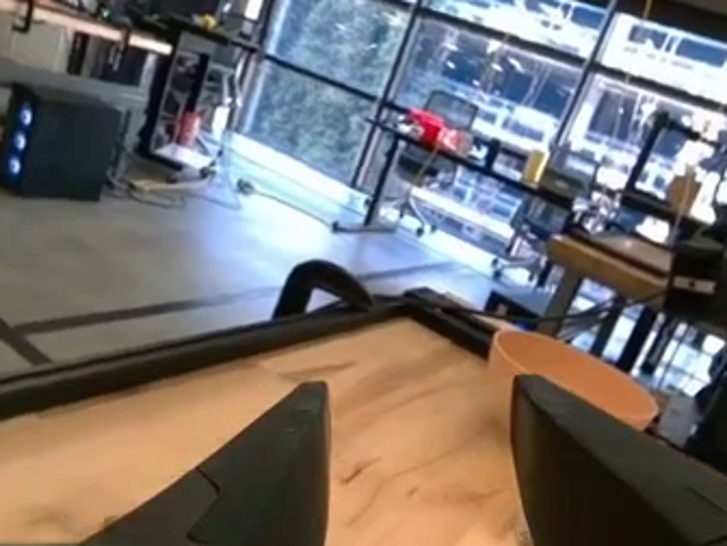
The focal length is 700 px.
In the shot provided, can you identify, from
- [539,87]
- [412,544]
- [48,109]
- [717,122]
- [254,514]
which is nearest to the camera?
[254,514]

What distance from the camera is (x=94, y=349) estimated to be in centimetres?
219.8

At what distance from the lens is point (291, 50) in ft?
17.573

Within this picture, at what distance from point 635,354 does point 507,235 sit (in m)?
1.774

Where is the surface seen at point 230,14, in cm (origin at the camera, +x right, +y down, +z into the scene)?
(-88.4, -171.1, 465.7)

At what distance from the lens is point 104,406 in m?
0.439

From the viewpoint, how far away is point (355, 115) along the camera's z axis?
5179 mm

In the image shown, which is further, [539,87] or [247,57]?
[247,57]

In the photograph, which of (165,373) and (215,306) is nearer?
(165,373)

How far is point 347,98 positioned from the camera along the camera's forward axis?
5200 mm

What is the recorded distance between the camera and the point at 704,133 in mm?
3994

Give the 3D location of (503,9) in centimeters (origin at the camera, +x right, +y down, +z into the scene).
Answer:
(93.1, -175.6, 472.7)

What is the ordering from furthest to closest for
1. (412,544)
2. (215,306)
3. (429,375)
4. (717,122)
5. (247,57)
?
1. (247,57)
2. (717,122)
3. (215,306)
4. (429,375)
5. (412,544)

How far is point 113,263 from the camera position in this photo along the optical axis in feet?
9.619

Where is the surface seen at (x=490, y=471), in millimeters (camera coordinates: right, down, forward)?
(99, 155, 547)

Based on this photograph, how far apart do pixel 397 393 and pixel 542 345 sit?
152mm

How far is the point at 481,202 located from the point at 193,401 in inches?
178.24

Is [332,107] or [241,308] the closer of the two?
[241,308]

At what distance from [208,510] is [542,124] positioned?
4811 mm

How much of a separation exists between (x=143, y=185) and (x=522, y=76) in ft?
8.305

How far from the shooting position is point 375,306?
768mm

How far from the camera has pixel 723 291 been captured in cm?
54.8

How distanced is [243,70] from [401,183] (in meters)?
1.396
